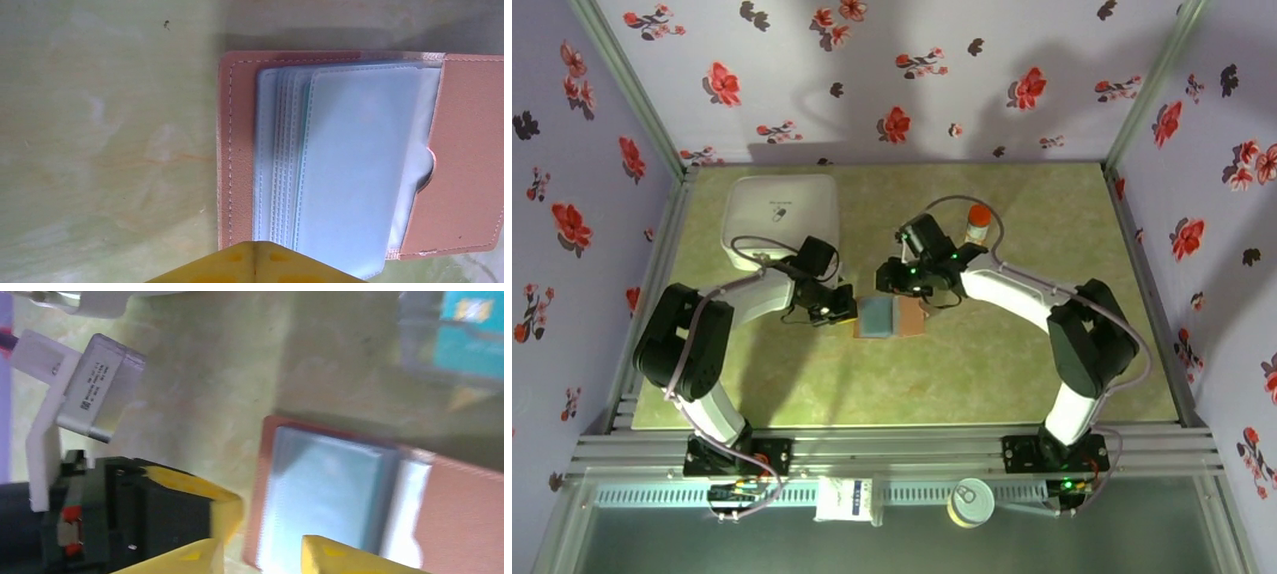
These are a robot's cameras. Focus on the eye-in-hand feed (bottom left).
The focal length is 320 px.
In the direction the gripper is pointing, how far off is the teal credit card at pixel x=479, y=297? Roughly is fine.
Ignoring sideways offset, the teal credit card at pixel x=479, y=297 is ahead of the fingertips along the approach axis by 2 inches.
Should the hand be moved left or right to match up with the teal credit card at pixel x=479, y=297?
Compared with the jaws, the teal credit card at pixel x=479, y=297 is off to the right.
